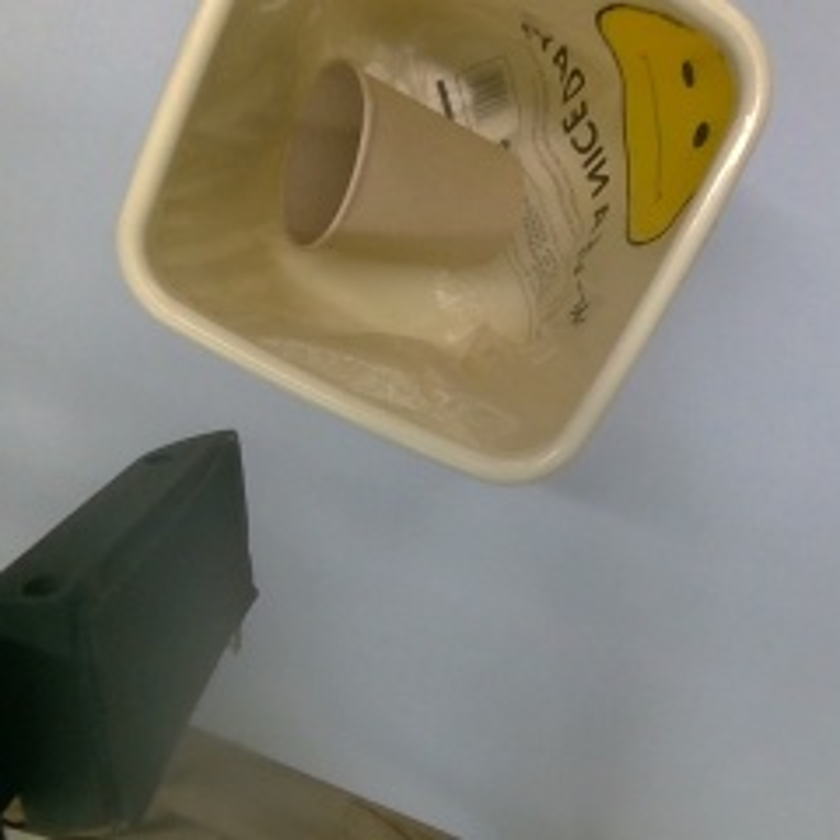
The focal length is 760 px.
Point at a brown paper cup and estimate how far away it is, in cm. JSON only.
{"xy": [400, 169], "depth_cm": 28.1}
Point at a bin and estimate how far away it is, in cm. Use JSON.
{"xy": [187, 264], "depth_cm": 25.6}
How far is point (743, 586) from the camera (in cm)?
40.9
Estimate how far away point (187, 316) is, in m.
0.230
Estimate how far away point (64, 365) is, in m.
0.374
